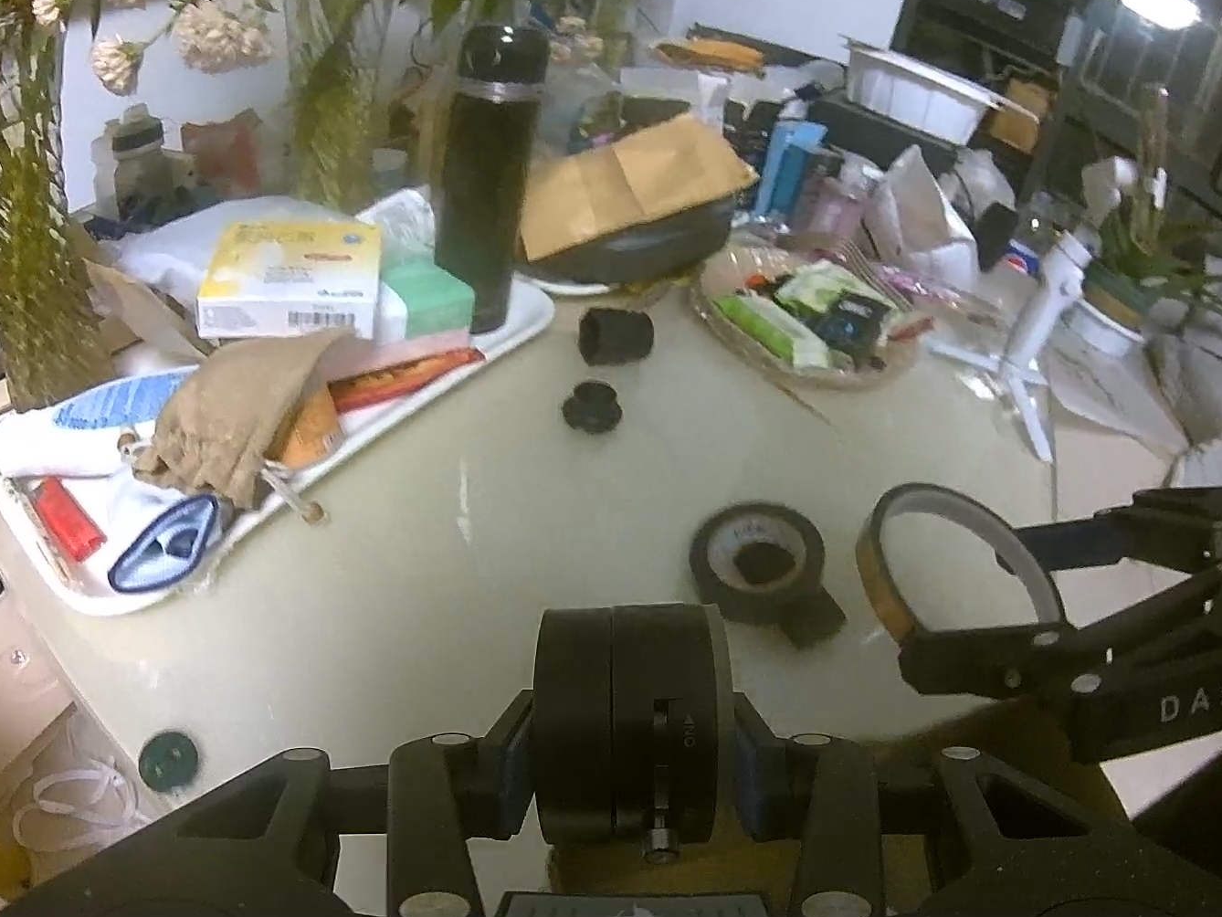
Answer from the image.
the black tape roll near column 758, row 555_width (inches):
3
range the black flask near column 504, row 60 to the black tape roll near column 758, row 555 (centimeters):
36
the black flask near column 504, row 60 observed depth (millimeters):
352
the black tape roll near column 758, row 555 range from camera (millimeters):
374
